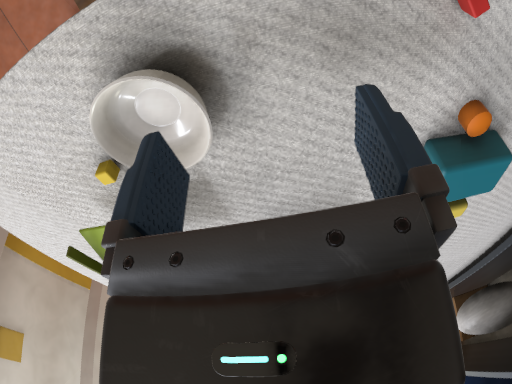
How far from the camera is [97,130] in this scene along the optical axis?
0.219m

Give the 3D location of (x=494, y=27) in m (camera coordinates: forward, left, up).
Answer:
(0.156, -0.252, 0.174)

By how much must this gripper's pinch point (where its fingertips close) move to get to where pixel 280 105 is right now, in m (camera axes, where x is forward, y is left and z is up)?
(0.133, -0.023, 0.061)

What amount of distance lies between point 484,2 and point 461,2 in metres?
0.023

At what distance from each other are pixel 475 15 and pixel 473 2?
0.014 m

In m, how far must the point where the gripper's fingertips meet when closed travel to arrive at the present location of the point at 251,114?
0.151

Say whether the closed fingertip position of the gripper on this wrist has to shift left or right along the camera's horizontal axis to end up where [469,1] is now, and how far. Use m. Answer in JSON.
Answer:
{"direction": "right", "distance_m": 0.179}

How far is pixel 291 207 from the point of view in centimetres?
42.4

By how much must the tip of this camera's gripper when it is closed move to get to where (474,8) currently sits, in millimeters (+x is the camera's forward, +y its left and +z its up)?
(3, -187, 131)

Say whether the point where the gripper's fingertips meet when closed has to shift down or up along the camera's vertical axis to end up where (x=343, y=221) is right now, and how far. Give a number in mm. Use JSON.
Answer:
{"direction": "down", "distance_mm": 36}

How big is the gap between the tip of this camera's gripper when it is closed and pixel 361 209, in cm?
7.6

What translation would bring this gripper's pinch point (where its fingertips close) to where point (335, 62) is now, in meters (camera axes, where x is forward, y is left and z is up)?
(0.091, -0.072, 0.093)

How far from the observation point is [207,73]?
226 mm

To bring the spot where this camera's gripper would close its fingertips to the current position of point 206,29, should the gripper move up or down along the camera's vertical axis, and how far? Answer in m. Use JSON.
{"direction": "up", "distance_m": 0.108}

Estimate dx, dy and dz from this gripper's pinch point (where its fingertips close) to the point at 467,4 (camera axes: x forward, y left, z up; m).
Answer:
(0.006, -0.181, 0.134)

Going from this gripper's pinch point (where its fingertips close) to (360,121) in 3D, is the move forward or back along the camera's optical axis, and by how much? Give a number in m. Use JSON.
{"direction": "back", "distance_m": 0.019}

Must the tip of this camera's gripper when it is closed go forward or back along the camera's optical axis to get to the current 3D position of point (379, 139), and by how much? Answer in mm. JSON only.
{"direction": "back", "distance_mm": 39}

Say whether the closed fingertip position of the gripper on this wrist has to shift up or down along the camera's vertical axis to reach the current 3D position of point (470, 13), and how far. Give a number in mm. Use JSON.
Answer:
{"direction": "up", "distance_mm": 131}

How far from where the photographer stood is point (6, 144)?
0.262 m

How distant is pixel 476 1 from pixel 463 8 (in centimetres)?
2.1
